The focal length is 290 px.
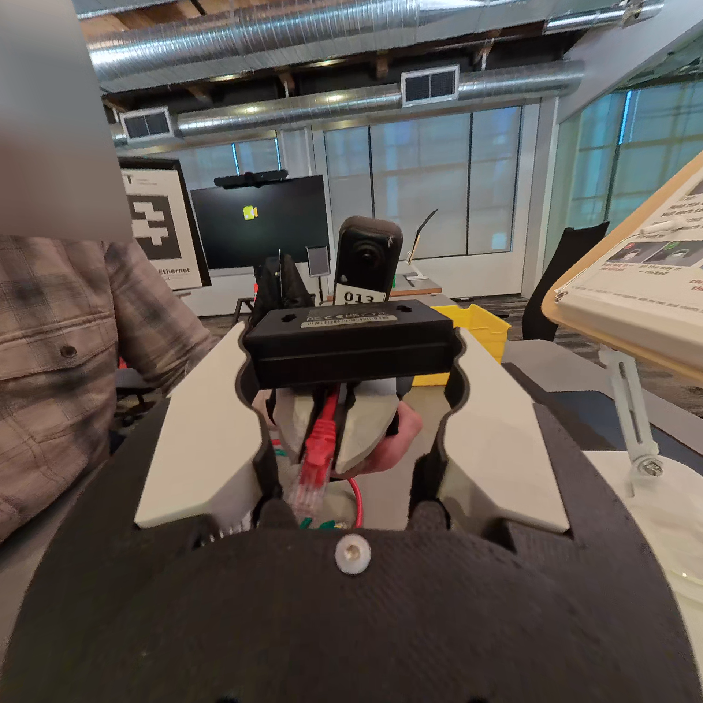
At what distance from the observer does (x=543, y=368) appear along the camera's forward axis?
0.547 meters

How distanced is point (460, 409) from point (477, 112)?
5.804 meters

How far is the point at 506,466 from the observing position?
0.226 feet

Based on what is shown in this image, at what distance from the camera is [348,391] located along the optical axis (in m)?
0.159

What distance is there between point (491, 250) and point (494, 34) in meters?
2.599

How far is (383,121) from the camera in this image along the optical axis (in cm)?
439.1

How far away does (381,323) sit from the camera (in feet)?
0.388

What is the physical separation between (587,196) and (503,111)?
70.25 inches

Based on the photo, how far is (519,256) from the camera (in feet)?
16.113

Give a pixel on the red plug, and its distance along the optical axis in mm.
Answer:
(315, 460), 107 mm

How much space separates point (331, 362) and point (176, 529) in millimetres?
75

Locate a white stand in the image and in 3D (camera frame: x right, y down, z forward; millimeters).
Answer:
[631,406], at (248, 49, 261)

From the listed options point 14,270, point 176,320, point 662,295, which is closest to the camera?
point 662,295

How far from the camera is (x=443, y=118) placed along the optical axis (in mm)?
4383

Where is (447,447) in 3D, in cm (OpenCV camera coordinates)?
(2.4, 2.4, 7.3)

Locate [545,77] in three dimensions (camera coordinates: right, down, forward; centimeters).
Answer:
(233.5, -330.7, 355.9)

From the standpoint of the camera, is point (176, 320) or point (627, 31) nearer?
point (176, 320)

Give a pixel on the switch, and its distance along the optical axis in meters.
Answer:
(350,353), 0.120 meters

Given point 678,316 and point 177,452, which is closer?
point 177,452

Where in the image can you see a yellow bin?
(479, 334)

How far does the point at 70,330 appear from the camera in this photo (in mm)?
310
